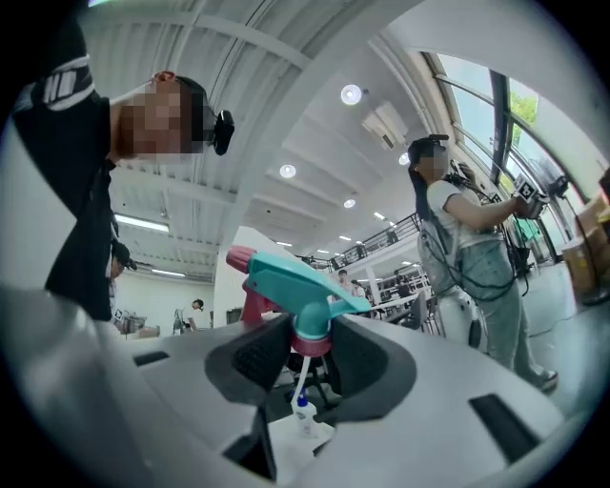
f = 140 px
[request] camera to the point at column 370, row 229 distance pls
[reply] 6895 millimeters
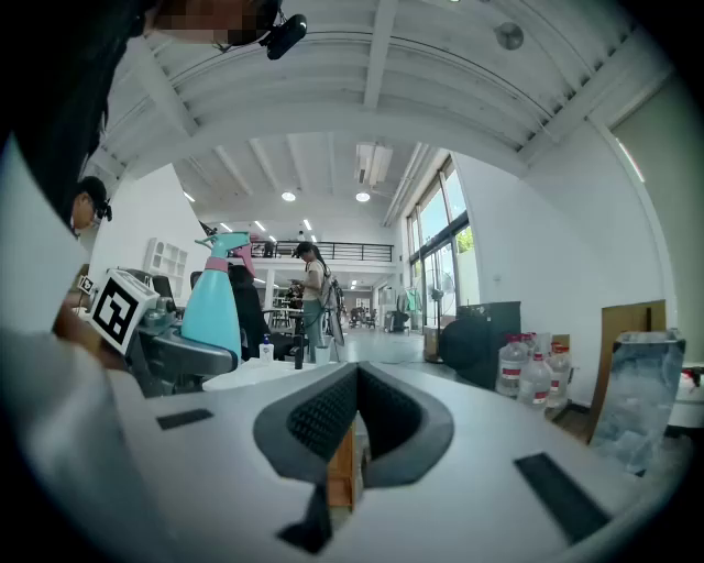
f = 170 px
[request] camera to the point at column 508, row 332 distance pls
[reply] 1250 millimeters
